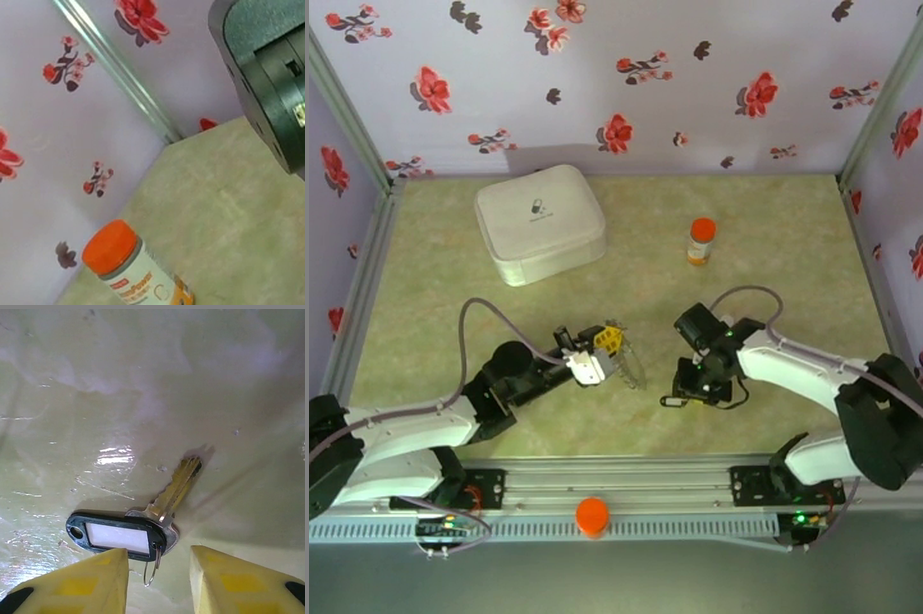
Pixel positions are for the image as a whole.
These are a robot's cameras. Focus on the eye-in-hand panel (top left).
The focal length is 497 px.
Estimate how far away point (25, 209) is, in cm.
71.3
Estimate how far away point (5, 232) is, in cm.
68.4
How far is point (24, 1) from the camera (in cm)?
79.6
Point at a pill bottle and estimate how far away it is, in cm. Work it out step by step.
Pixel: (138, 277)
Edges: (120, 297), (155, 260)
Apparent size = sqrt((155 - 120)^2 + (297 - 260)^2) = 51 px
Actual size: about 4.7 cm
Distance = focal length * actual size / apparent size = 497 * 4.7 / 51 = 45.8 cm
